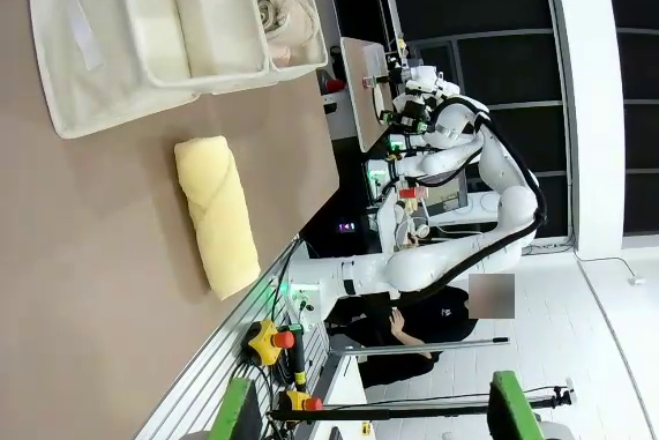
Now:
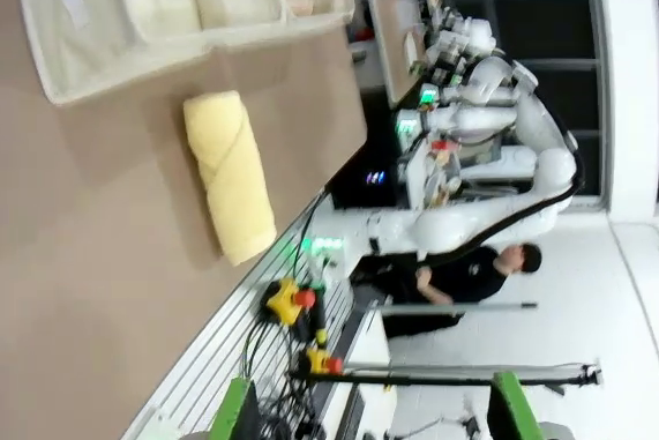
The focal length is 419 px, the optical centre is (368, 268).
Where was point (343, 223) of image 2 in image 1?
[318, 267]
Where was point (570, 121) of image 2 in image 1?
[534, 163]
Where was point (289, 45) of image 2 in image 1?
[267, 95]
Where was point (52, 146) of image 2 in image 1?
[58, 176]
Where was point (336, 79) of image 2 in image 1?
[310, 127]
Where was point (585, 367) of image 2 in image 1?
[557, 389]
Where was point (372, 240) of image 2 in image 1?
[347, 282]
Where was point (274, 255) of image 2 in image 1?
[253, 299]
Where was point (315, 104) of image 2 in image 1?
[291, 151]
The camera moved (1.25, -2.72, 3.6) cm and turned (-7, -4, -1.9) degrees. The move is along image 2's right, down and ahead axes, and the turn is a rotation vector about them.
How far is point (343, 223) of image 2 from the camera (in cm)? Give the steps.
In image 1: (318, 267)
Lens distortion: small
Without the rotation = (318, 267) rotated by (7, 4, 1.9) degrees = (348, 215)
Disparity in y = 215 − 223 = -8 px, too small to triangulate
Depth by eye ≈ 110.0 cm
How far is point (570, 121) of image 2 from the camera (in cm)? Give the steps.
In image 1: (534, 163)
Lens distortion: too large to triangulate
Depth by eye ≈ 400.0 cm
